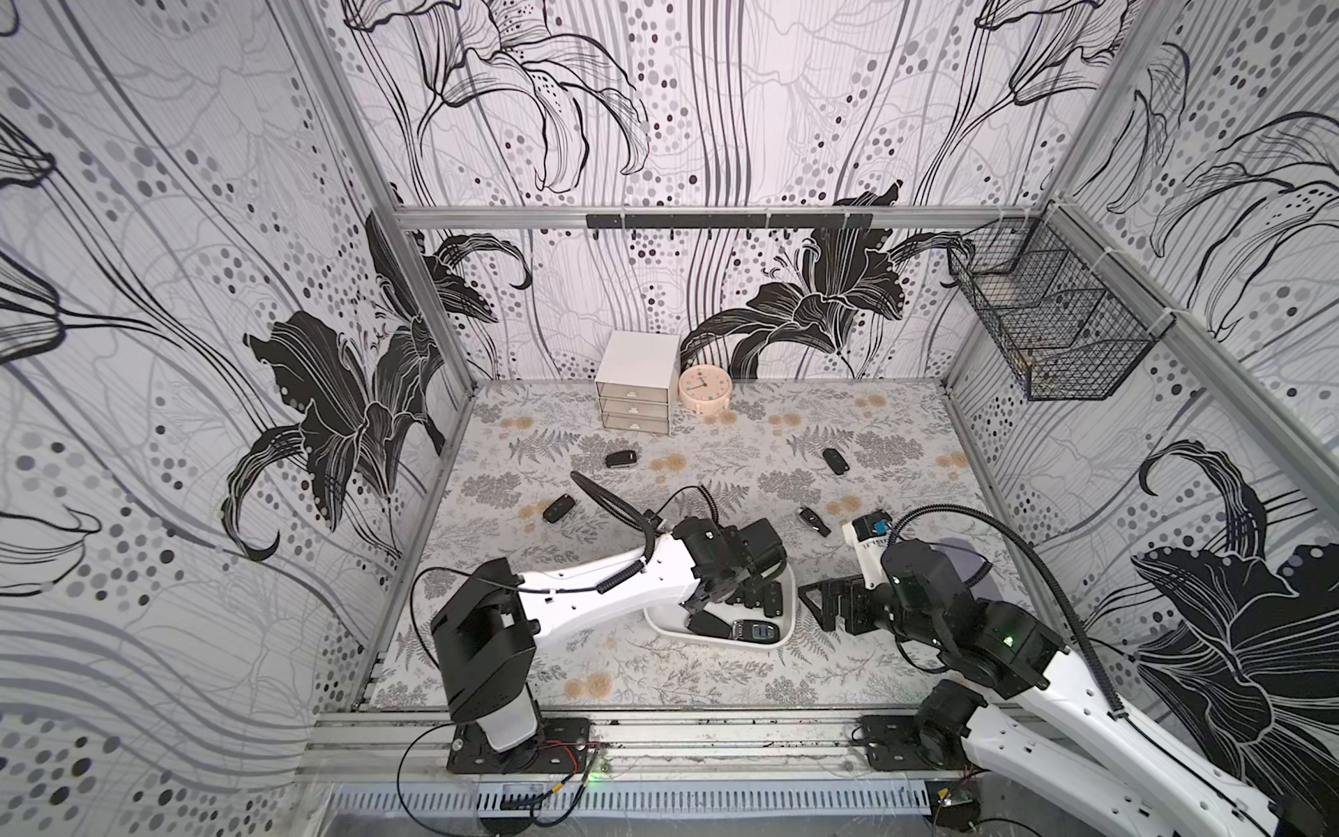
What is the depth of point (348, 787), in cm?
72.8
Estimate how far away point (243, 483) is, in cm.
64.5
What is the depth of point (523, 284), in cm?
107.0
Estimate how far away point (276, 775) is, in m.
0.71
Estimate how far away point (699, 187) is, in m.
0.92
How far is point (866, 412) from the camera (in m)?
1.18
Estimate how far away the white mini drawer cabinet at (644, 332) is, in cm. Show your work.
Edges: (610, 330), (678, 335)
Actual span ≈ 15.3 cm
Span in the image = sqrt((678 - 610)^2 + (335 - 330)^2) = 68 px
Focal length ≈ 510 px
Distance = focal length * actual span / span in the image = 510 * 15.3 / 68 = 114.8 cm
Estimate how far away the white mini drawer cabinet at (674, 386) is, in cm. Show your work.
Edges: (669, 436), (678, 335)
Actual span ≈ 22.5 cm
Span in the image = sqrt((678 - 669)^2 + (436 - 335)^2) = 101 px
Distance = focal length * actual span / span in the image = 510 * 22.5 / 101 = 113.6 cm
